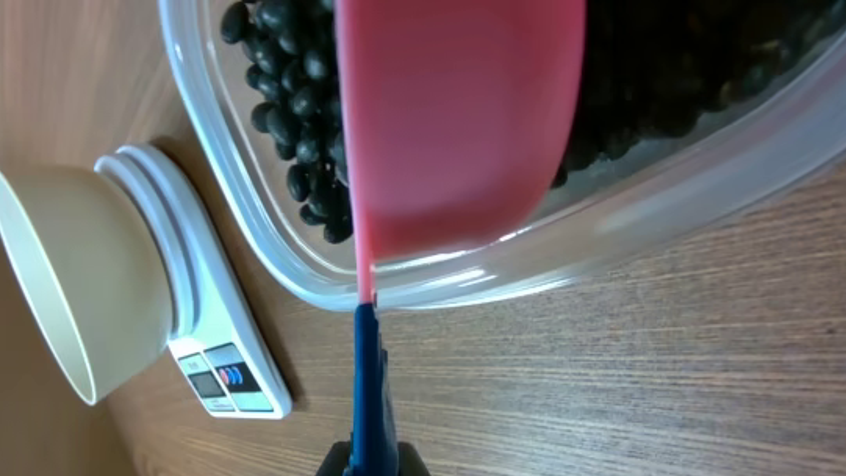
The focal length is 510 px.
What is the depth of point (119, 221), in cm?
30.5
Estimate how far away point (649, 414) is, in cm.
16.1
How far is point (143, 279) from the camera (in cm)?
30.9
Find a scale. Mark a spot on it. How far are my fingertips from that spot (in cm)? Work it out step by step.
Where the fingertips would meet: pixel (375, 467), depth ≈ 9.5 cm
Scale: pixel (216, 345), depth ≈ 35.8 cm
Ahead = object depth - fingertip depth = 35.8 - 9.5 = 26.3 cm
Right of the fingertips ≈ -11.3 cm
Down from the fingertips ≈ 1.1 cm
Distance = sqrt(ahead^2 + right^2 + down^2) = sqrt(26.3^2 + (-11.3)^2 + 1.1^2) = 28.6 cm
